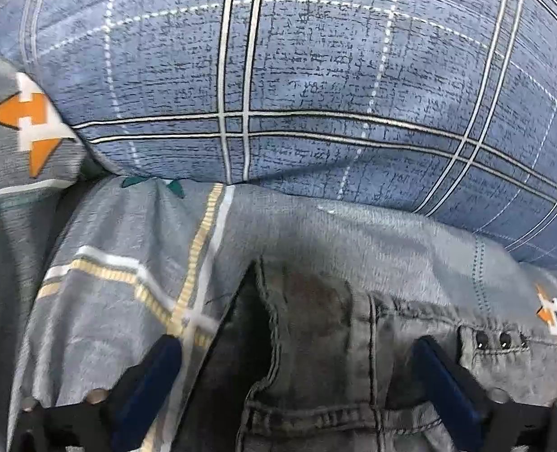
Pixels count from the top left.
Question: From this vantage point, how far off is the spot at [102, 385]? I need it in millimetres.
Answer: 102 millimetres

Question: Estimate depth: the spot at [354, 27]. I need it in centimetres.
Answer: 11.1 centimetres

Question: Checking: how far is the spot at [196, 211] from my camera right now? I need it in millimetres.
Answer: 174 millimetres

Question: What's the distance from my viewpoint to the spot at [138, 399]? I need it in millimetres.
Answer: 67 millimetres

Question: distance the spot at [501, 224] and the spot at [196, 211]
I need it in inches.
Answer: 10.2 inches

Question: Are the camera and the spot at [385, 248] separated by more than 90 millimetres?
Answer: yes

